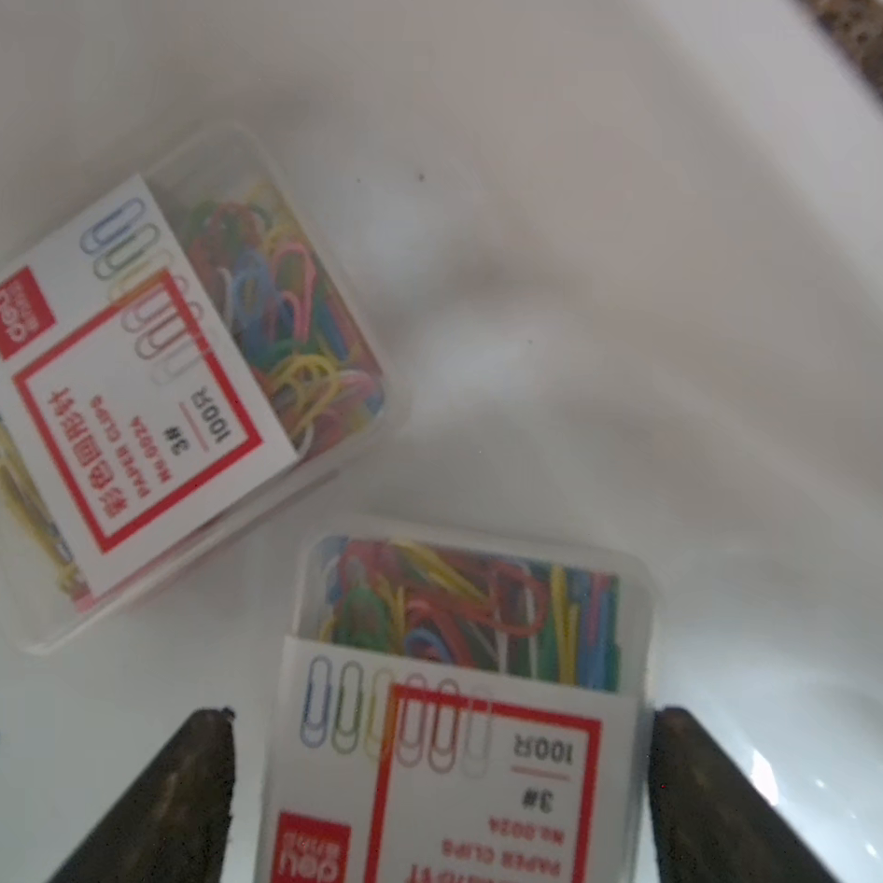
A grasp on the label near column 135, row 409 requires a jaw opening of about 0.035 m.
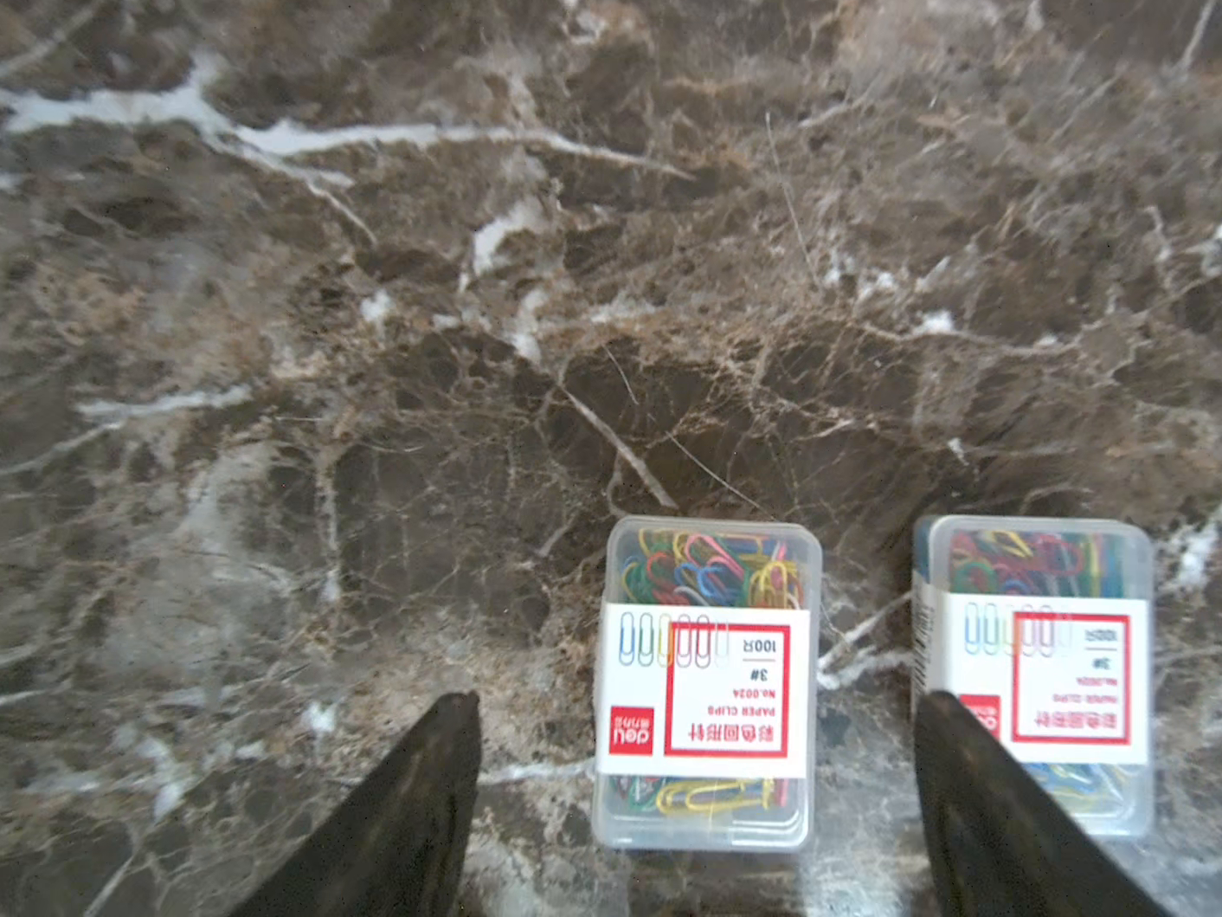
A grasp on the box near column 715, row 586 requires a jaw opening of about 0.050 m.
